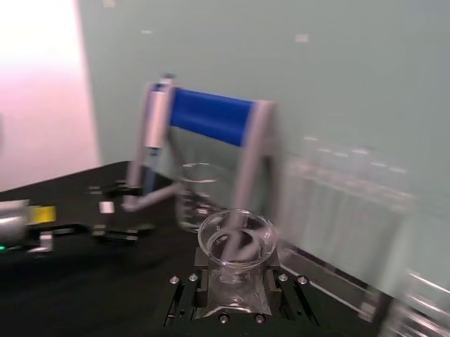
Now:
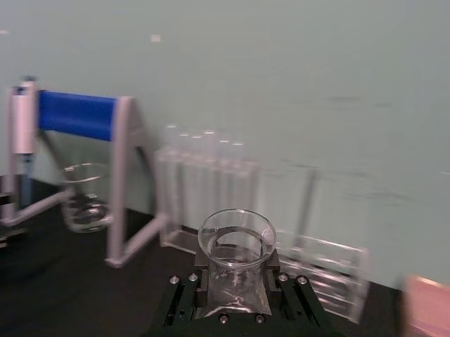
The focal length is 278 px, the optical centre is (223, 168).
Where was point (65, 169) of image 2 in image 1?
[183, 166]
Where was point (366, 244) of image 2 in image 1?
out of view
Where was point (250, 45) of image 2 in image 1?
[436, 47]
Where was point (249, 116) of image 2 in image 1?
[413, 136]
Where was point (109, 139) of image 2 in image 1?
[239, 144]
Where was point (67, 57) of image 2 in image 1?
[202, 57]
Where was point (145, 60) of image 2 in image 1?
[285, 62]
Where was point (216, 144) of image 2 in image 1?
[365, 166]
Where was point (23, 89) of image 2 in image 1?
[161, 86]
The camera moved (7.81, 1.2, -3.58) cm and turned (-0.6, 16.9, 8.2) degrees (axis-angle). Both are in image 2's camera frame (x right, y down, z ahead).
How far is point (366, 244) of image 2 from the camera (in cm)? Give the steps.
Match in image 1: out of view, so can't triangulate
Depth by eye ≈ 42.5 cm
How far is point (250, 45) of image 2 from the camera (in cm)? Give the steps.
Match in image 1: (436, 47)
Lens distortion: small
Corrected for the turn = (436, 47) rotated by (0.6, -16.9, -8.2) degrees = (312, 42)
Disparity in x = 312 - 250 = 62 px
Pixels from centre = 312 - 223 = 89 px
Depth = (focal length × move right - pixels from centre × move ahead) / disparity = (278 × 7.81 - 89 × (-3.58)) / 62 = (2171.18 - (-318.62)) / 62 = 2489.8 / 62 = 40.2 cm
